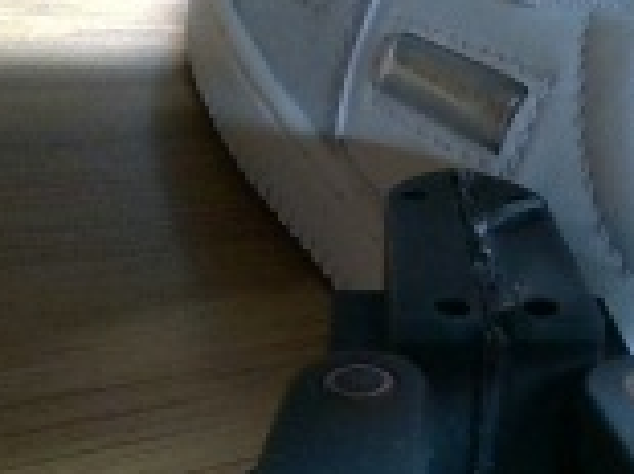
<question>So how far away from us is the point at (308, 263) in this picture?
Options: 21.8 centimetres | 13.9 centimetres</question>
<answer>13.9 centimetres</answer>
<question>Which object lies further away from the lens, the point at (496, 169) or the point at (145, 6)?
Options: the point at (145, 6) | the point at (496, 169)</question>
<answer>the point at (145, 6)</answer>
<question>The point at (194, 210) to the point at (496, 169), how far?
Options: 5.2 centimetres | 9.4 centimetres</question>
<answer>5.2 centimetres</answer>
<question>Is the distance from the camera to the point at (513, 87) smaller than the distance from the camera to the point at (194, 210)?
Options: Yes | No</question>
<answer>Yes</answer>
<question>The point at (247, 377) is how far from the point at (255, 443)?</question>
<answer>1.0 centimetres</answer>
<question>How distant is the point at (308, 263) from the point at (513, 87)?
Options: 3.0 centimetres | 4.5 centimetres</question>
<answer>4.5 centimetres</answer>
